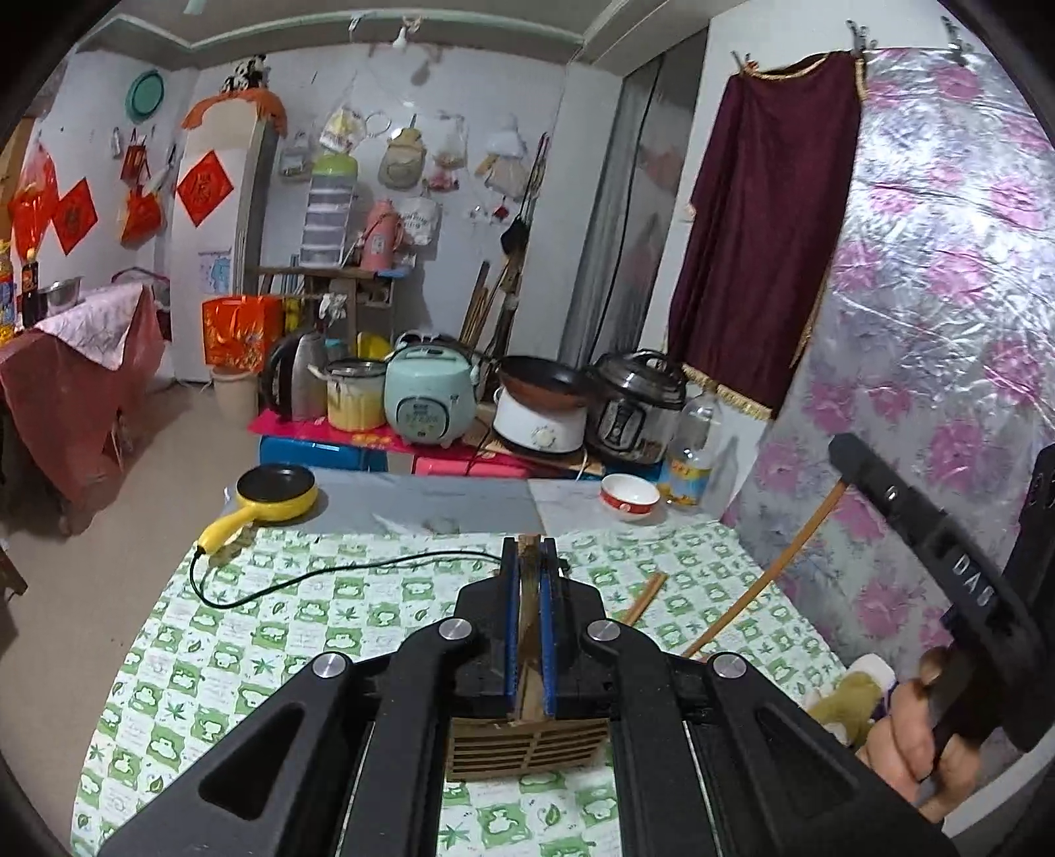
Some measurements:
> Could you tell me the width of the red-and-white bowl?
A) 11in
B) 7in
C) 17in
D) 5in
D
> Which is nearer in depth, the red-and-white bowl or the yellow frying pan?
A) the yellow frying pan
B) the red-and-white bowl
A
